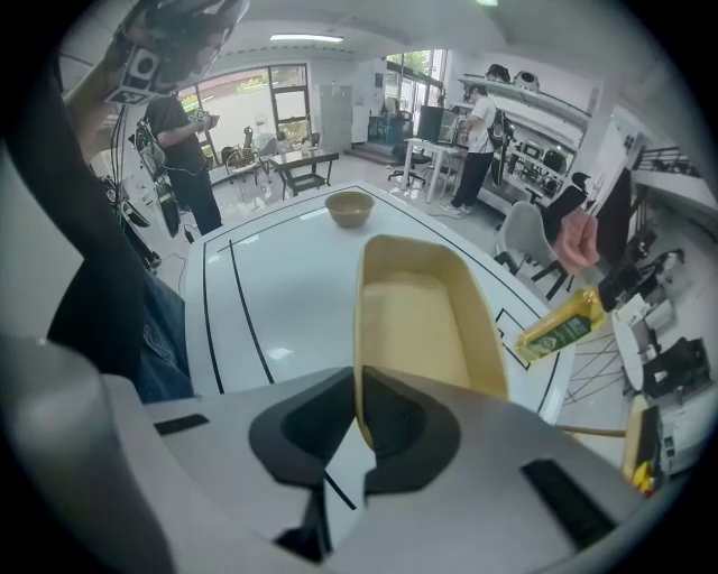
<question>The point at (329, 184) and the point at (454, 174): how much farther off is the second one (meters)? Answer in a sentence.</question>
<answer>The point at (454, 174) is farther by 0.30 m.</answer>
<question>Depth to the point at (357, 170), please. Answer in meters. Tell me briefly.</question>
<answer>Somewhere near 2.98 m.</answer>
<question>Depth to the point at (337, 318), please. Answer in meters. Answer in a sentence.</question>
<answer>The depth is 0.25 m.</answer>
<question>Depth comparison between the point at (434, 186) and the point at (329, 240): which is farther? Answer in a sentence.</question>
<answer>The point at (434, 186) is the more distant one.</answer>
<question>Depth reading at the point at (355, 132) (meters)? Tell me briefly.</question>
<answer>3.76 m from the camera.</answer>
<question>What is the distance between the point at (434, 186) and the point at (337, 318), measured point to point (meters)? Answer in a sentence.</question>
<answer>I get 2.41 m.</answer>
